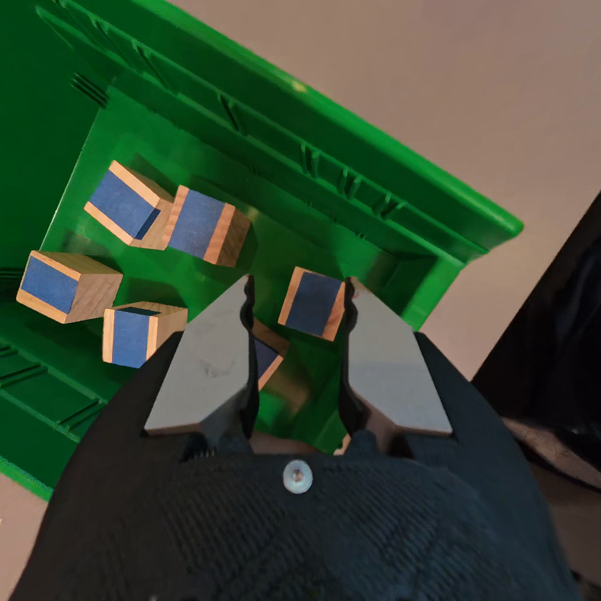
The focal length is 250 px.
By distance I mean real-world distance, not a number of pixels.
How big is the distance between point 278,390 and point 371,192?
0.539ft

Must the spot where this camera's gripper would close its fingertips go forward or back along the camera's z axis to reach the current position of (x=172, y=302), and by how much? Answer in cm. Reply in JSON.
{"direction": "forward", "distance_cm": 5.5}

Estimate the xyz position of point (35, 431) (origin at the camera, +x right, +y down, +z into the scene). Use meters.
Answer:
(-0.144, 0.071, 0.137)

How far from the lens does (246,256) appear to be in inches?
7.85

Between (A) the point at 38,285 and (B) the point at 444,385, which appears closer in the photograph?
(B) the point at 444,385

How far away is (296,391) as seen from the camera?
21.1 centimetres

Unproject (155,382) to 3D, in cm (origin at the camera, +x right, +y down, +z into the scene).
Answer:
(-4.2, 2.4, 7.3)

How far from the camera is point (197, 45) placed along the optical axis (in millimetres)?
97

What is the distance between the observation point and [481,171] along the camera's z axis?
18.2cm

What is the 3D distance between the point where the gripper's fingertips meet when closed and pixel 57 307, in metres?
0.171

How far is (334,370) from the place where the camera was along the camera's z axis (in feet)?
0.675

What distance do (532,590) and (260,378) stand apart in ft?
0.477

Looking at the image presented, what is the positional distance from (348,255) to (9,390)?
22.8 cm

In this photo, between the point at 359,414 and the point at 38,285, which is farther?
the point at 38,285

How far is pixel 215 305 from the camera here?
0.347ft

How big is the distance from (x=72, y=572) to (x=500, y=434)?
87 mm

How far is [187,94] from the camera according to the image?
139 millimetres

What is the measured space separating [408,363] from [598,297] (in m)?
0.380

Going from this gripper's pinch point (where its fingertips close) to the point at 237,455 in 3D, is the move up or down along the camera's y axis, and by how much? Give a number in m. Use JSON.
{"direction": "down", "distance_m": 0.047}

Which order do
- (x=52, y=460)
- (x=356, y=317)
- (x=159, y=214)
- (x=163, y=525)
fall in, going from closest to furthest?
(x=163, y=525), (x=356, y=317), (x=52, y=460), (x=159, y=214)

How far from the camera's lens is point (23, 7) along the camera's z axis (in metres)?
0.138

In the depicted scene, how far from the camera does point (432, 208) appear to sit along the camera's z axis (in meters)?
0.108

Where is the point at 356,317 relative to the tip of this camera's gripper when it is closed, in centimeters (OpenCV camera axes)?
(2.3, 2.1, -5.3)

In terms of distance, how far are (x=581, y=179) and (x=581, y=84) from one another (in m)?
0.062

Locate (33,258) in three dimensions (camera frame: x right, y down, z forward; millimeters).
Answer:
(-183, -29, 172)

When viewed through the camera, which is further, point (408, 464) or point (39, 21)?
point (39, 21)

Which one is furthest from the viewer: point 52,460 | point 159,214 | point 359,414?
point 159,214
